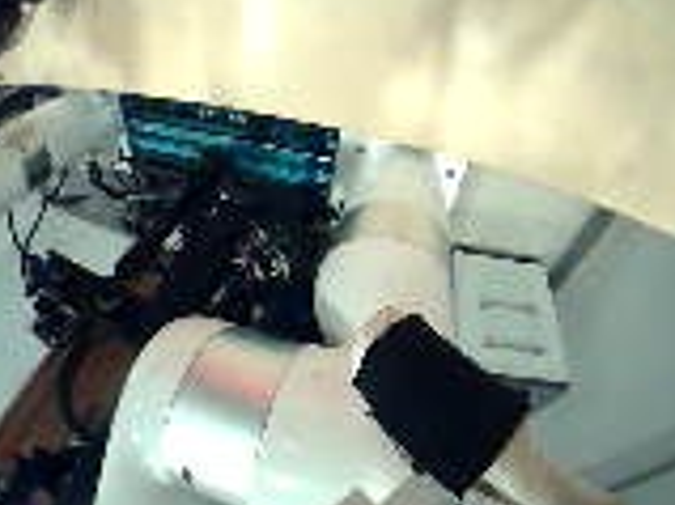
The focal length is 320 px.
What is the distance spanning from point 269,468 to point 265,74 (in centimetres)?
29.4

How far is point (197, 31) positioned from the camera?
0.783 feet

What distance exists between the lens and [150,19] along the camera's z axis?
0.233 meters

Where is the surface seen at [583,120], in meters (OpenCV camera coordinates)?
(0.216, -0.105, 0.224)

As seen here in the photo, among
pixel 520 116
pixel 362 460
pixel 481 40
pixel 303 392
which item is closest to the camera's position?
pixel 362 460

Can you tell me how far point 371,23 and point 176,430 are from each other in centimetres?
29.3

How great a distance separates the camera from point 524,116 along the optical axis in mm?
238

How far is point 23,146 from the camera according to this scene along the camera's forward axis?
258mm

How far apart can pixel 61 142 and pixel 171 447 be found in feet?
1.338

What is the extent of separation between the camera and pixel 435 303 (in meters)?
0.182

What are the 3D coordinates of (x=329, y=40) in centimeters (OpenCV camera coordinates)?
(-0.4, -17.4, 22.9)

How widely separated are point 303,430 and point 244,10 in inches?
11.97

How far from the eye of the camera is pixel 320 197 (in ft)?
1.335

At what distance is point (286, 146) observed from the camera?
1.220 ft

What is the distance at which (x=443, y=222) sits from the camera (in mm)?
250

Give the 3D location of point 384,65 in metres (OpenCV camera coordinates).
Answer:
(0.042, -0.152, 0.236)

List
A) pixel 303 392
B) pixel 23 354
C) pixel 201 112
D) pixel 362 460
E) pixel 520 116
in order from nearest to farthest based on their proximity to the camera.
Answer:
pixel 362 460 < pixel 303 392 < pixel 520 116 < pixel 201 112 < pixel 23 354

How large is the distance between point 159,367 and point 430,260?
6.58 inches

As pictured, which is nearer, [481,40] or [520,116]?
[481,40]

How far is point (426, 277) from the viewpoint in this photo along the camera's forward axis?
0.192 metres

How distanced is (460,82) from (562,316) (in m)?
1.239

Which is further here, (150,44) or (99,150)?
(99,150)

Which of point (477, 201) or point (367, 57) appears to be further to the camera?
point (477, 201)
